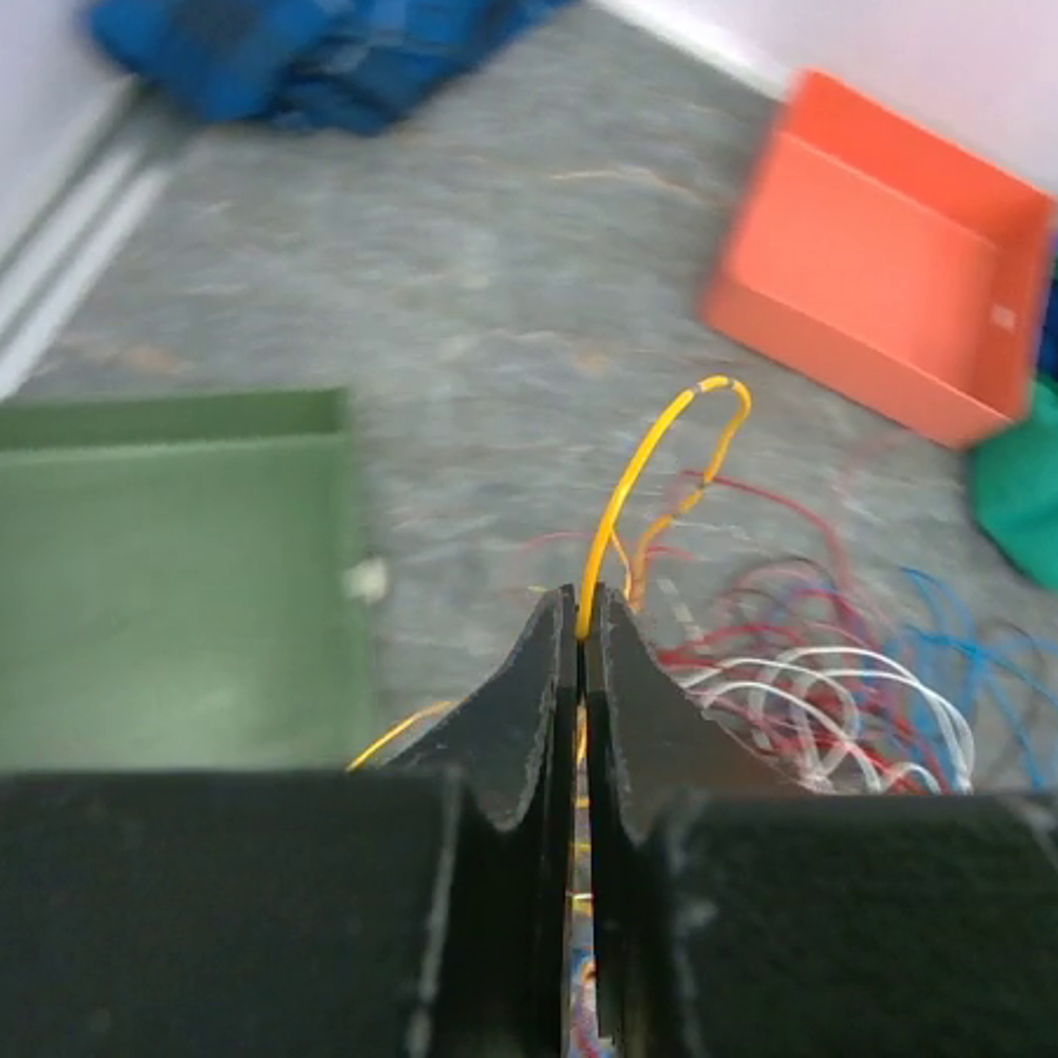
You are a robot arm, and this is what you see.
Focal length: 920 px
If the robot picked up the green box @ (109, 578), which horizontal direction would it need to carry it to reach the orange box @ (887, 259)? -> right
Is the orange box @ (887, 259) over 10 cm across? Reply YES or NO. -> YES
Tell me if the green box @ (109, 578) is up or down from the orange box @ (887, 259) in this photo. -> down
